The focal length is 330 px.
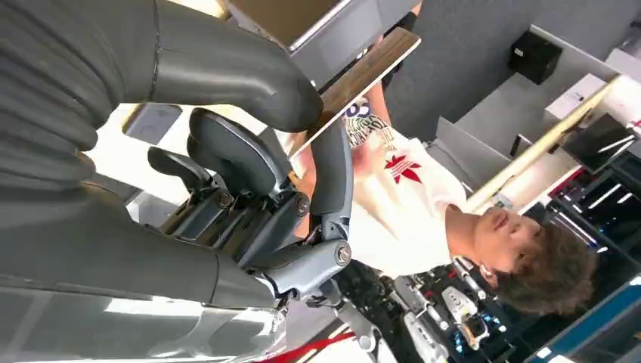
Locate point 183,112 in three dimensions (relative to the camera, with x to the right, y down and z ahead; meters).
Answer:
(-0.201, -0.105, 0.476)

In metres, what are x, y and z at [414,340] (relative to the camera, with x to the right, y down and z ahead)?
(0.498, 0.834, 1.729)

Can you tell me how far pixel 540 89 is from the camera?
8.968 feet

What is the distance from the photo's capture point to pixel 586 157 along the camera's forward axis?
7.858 feet

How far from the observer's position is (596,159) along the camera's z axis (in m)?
2.376

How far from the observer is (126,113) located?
43.0cm

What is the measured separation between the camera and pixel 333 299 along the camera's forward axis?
179.5cm

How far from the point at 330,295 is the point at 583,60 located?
247.4 centimetres

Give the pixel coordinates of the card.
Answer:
(362, 76)

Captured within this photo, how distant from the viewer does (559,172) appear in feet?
8.233

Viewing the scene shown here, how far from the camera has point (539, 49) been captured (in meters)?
2.550

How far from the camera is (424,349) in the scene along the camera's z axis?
170.1 cm
